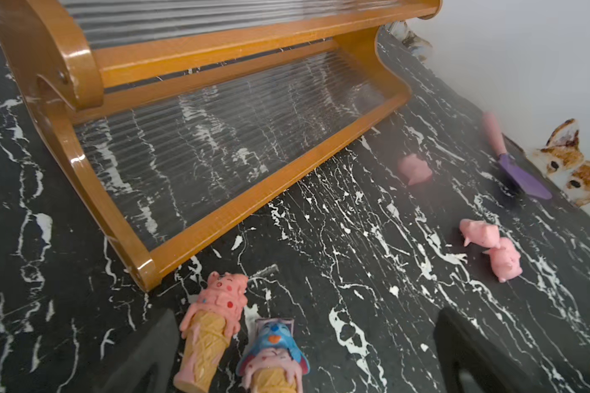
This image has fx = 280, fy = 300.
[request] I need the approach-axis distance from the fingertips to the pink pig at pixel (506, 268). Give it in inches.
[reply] 7.5
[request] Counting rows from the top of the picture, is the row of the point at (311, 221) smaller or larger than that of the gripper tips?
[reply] smaller
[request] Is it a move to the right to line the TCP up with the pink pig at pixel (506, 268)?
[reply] yes
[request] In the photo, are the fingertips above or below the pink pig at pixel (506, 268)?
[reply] below
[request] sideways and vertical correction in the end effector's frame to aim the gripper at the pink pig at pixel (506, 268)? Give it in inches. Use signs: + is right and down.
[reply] 9.5, 6.8
